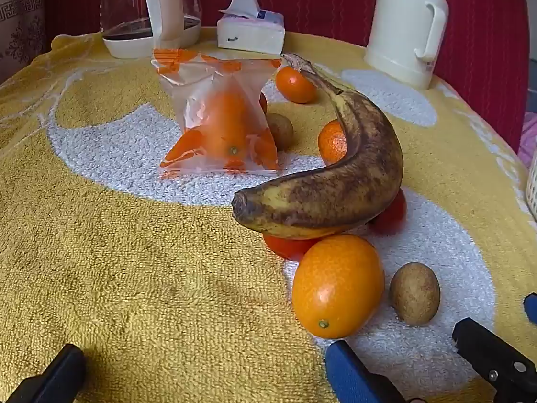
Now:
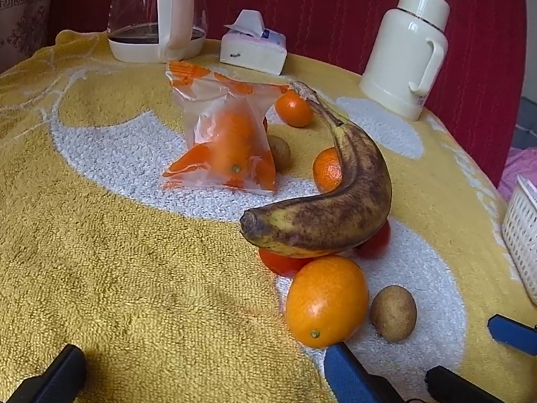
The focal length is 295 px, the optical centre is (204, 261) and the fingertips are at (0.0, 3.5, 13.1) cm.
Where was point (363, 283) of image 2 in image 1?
[377, 262]
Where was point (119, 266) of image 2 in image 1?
[117, 263]
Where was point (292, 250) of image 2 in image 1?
[292, 231]
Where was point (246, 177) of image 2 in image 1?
[246, 158]
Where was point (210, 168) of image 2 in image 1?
[206, 153]
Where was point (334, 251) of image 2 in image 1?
[342, 229]
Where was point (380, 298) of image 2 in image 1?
[399, 277]
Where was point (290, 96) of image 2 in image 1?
[288, 72]
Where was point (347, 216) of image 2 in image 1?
[351, 188]
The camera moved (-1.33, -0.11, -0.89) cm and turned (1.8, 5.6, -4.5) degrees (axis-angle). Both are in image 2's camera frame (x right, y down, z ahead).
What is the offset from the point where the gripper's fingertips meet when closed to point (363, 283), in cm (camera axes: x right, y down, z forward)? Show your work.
In image 1: (377, 262)
Lens distortion: large, but it has little effect on this depth
Without the rotation = (377, 262) rotated by (-1.8, -5.6, 4.5) degrees = (340, 283)
Shift in x = 340 − 363 = -23 px
Pixels from centre = 340 − 204 = 136 px
Depth = (focal length × move right − pixels from centre × move ahead) ÷ shift = (295 × (-1.33) − 136 × (-0.89)) ÷ (-23) = (-392.35 − (-121.04)) ÷ (-23) = -271.31 ÷ (-23) = 11.8 cm
Right of the camera ≈ 7.1 cm
Down from the camera ≈ 1.0 cm
From the fingertips = (right, down, depth) − fingertips = (7.1, 1.0, 11.8) − (0.0, 3.5, 13.1) = (7.1, -2.5, -1.3) cm
Would the fingertips close on that exact spot? no
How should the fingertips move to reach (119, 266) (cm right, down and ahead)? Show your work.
In image 1: (117, 263)
Lens distortion: small
Without the rotation = (117, 263) rotated by (-1.8, -5.6, 4.5) degrees = (84, 264)
Shift in x = 84 − 119 = -35 px
Pixels from centre = 84 − 204 = -120 px
Depth = (focal length × move right − pixels from centre × move ahead) ÷ shift = (295 × (-1.33) − (-120) × (-0.89)) ÷ (-35) = (-392.35 − 106.8) ÷ (-35) = -499.15 ÷ (-35) = 14.3 cm
Right of the camera ≈ -4.3 cm
Down from the camera ≈ 0.2 cm
From the fingertips = (right, down, depth) − fingertips = (-4.3, 0.2, 14.3) − (0.0, 3.5, 13.1) = (-4.3, -3.3, 1.2) cm
Would the fingertips close on that exact spot? no
